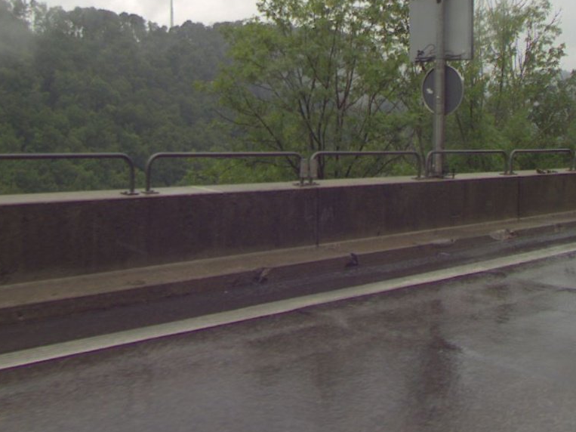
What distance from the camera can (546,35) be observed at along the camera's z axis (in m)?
35.2

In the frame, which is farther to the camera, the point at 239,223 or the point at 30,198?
the point at 239,223

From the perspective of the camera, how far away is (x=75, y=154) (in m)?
7.04

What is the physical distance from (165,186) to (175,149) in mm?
403

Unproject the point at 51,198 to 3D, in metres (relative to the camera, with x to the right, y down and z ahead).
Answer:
(-2.18, -0.15, 6.80)

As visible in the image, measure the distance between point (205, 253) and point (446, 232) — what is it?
420 centimetres

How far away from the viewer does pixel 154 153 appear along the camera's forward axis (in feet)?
24.8

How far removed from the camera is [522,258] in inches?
377

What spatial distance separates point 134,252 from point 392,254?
134 inches

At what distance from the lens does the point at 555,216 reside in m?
13.0

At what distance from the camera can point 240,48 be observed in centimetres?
1674

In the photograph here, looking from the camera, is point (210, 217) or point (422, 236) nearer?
point (210, 217)

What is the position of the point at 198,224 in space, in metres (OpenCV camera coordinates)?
(-0.97, 0.08, 7.97)

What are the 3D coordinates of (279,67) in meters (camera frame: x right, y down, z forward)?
(-0.20, -3.25, 16.86)

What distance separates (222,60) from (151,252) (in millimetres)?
11794

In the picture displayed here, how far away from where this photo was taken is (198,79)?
63.9ft

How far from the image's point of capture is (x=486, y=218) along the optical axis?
39.6 ft

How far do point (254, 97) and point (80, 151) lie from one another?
13.4m

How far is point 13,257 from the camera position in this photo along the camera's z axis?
21.3 ft

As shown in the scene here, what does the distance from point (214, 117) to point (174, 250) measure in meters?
12.9

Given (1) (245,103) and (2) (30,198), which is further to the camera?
(1) (245,103)

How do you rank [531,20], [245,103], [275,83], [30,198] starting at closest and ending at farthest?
[30,198] < [275,83] < [245,103] < [531,20]

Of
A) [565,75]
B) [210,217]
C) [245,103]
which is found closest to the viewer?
[210,217]
